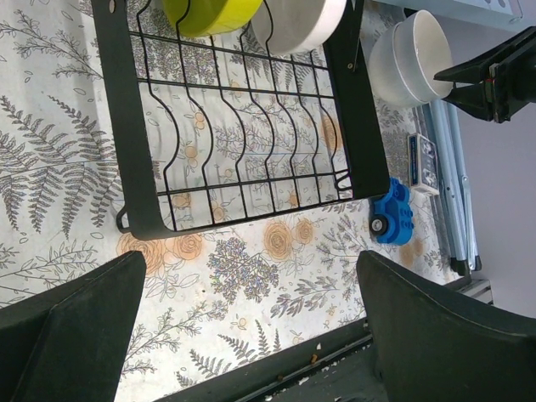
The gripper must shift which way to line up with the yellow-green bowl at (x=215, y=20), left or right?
left
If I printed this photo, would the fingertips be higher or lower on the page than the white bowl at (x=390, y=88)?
lower
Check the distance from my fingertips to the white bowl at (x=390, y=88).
~438 millimeters
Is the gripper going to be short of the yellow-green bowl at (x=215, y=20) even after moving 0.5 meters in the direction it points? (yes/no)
no
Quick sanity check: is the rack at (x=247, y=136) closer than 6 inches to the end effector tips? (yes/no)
no
